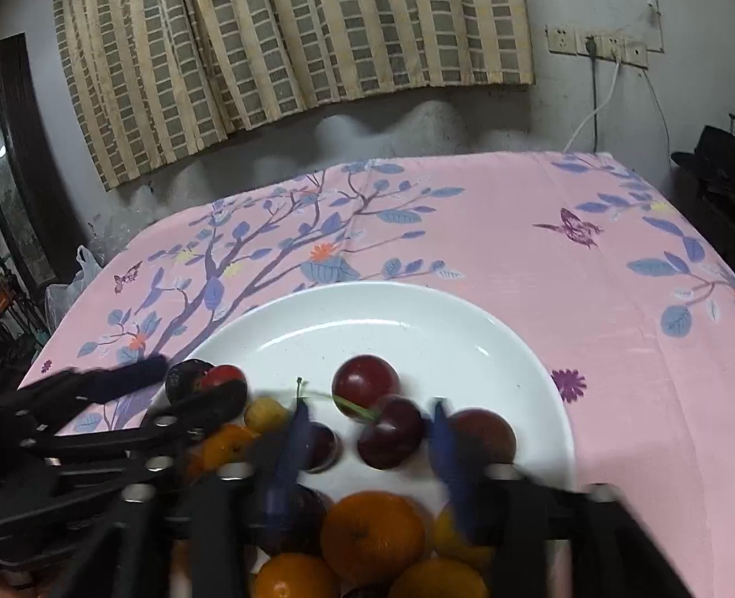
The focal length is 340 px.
Which one is closer to the lens, the surface at [571, 396] or the surface at [176, 130], in this image?
A: the surface at [176, 130]
B: the surface at [571, 396]
Answer: B
Is the surface at [362, 473] nearer than 70mm to the camera or not?
A: No
B: Yes
Answer: A
Which is the more distant of the surface at [404, 294] and the surface at [137, 549]?
A: the surface at [137, 549]
B: the surface at [404, 294]
Answer: B
Please tell me the depth of the surface at [591, 68] as seen from the camera.
A: 622mm
B: 1081mm
C: 1879mm
Answer: A
Could you work out the distance between the surface at [362, 473] and the surface at [176, 130]?
A: 479mm
B: 975mm
C: 336mm
D: 684mm
Answer: B
